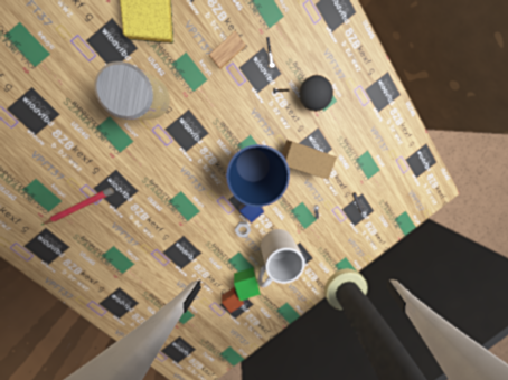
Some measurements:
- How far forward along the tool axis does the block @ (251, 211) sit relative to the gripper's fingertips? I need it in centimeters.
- 36.1 cm
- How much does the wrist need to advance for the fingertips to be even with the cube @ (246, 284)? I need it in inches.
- 14.2 in
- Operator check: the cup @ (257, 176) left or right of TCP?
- Left
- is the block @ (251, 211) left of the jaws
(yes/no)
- Yes
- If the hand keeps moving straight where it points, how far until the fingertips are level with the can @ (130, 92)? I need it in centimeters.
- 22.8 cm
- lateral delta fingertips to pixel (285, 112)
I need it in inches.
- Left 0.5 in
